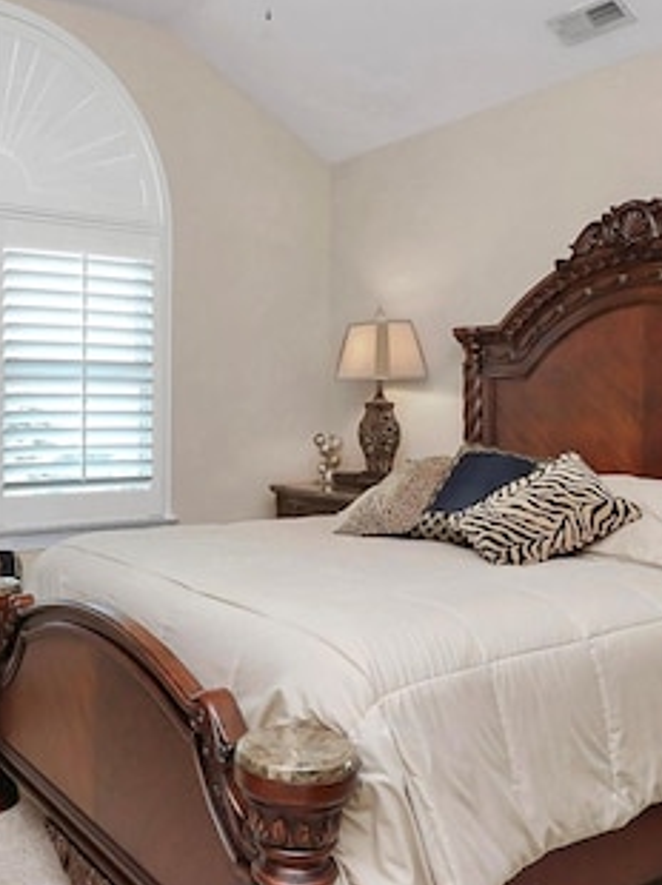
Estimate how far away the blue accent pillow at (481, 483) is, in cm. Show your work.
Edges: (430, 513), (528, 457)
Real span ~ 37.2 cm
Apparent span = sqrt((528 - 430)**2 + (513 - 457)**2) = 113 px
Focal length ~ 920 px
Distance = focal length * real span / apparent span = 920 * 37.2 / 113 = 302.9 cm
